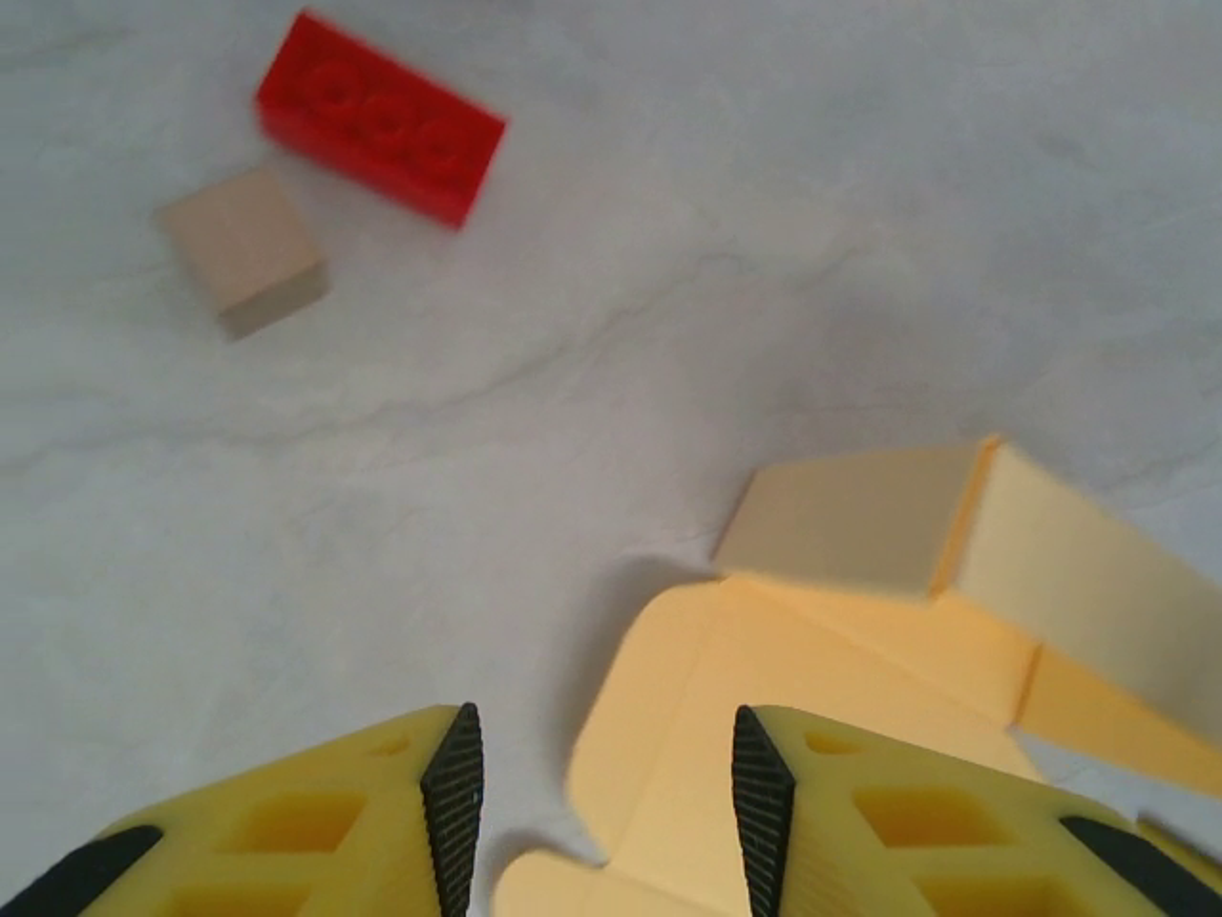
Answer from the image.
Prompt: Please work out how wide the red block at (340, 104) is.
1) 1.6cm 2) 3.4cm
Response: 2

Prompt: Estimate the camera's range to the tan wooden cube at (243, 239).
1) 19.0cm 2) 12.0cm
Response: 1

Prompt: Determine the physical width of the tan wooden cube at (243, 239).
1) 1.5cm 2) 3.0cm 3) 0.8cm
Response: 2

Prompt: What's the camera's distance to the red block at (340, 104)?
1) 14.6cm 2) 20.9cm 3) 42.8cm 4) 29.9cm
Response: 2

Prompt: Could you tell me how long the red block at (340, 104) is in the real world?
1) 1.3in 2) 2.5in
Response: 2

